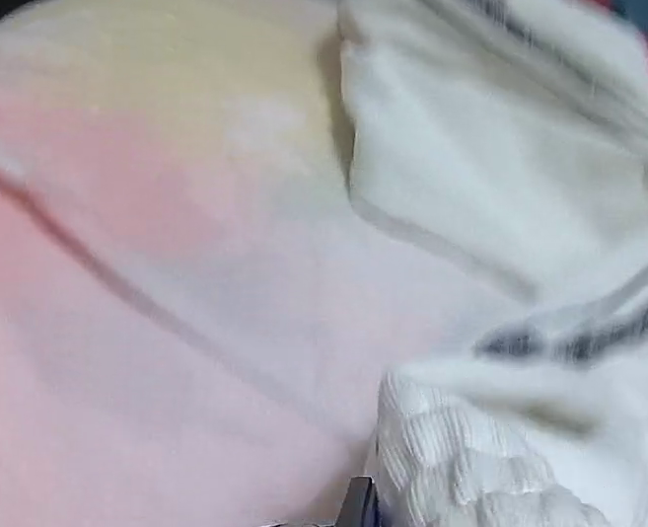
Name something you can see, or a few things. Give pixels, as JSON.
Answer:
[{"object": "ribbed waistband", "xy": [468, 485]}]

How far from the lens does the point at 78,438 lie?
0.244 metres

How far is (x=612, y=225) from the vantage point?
1.542 ft

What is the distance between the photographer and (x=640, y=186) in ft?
1.545

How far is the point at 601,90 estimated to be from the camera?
0.493 metres

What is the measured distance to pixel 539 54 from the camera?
0.502m

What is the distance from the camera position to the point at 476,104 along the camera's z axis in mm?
505

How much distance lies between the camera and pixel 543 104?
0.503 metres

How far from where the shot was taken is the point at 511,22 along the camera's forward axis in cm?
51.4
